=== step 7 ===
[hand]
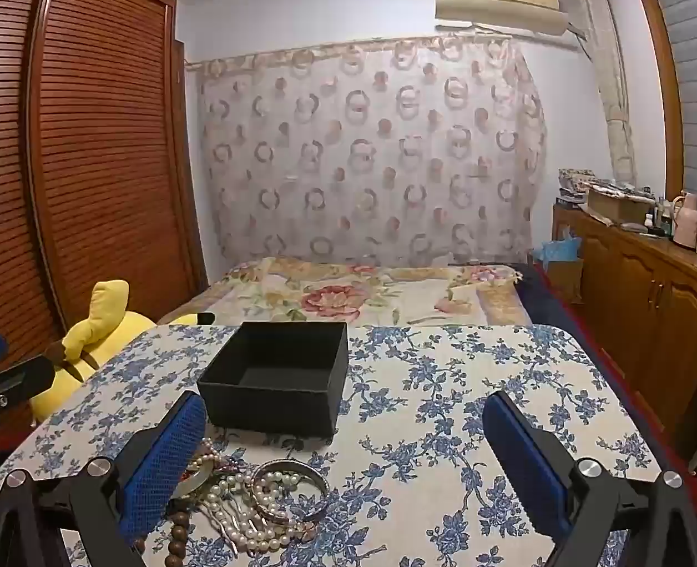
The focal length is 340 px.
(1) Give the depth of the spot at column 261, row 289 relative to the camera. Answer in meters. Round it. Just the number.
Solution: 1.4
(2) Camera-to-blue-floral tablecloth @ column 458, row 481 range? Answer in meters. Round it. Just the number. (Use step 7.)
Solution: 0.2
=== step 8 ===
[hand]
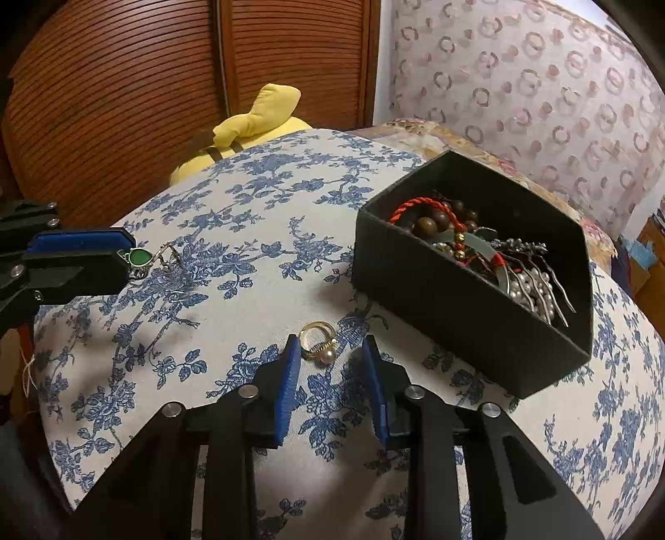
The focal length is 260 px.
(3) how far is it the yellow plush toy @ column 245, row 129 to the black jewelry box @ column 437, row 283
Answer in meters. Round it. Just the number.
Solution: 0.6
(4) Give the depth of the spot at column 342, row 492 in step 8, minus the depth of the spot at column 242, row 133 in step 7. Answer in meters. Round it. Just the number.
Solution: -2.0
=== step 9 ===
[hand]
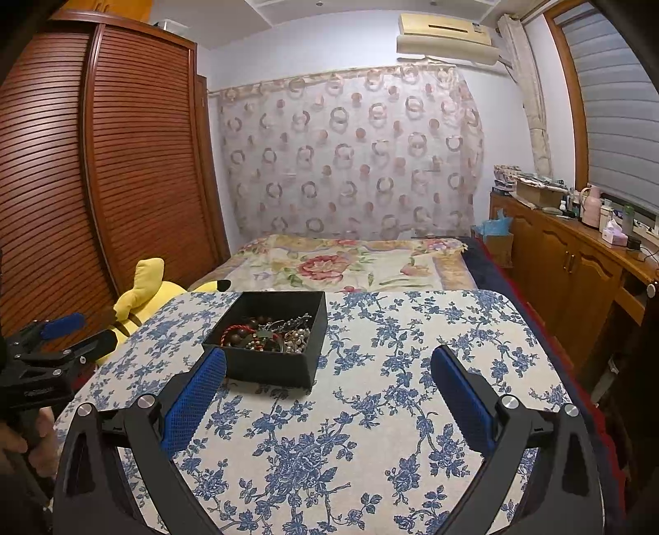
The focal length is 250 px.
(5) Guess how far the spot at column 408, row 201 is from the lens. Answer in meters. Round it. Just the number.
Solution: 2.0
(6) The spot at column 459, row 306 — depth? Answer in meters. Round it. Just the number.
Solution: 0.4
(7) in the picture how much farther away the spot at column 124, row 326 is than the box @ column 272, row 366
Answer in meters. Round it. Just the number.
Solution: 0.3
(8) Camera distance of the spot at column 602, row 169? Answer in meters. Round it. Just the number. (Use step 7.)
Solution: 1.8
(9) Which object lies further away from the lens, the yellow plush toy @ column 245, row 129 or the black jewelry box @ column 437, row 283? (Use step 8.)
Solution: yellow plush toy
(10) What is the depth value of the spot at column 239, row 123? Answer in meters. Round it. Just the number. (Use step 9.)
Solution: 1.9
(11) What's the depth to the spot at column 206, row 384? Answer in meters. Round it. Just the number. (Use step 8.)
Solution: 0.1
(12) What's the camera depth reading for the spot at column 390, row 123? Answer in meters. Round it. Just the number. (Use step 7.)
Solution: 2.0
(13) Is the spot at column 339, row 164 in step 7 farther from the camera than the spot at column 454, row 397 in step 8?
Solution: yes
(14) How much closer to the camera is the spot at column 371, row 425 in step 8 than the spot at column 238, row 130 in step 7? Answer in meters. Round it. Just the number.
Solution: 2.0
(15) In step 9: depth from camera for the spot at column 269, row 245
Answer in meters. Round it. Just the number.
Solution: 1.5
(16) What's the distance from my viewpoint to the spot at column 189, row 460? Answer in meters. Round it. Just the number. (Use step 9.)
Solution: 0.2
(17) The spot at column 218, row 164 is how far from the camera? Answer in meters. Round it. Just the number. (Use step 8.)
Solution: 0.3
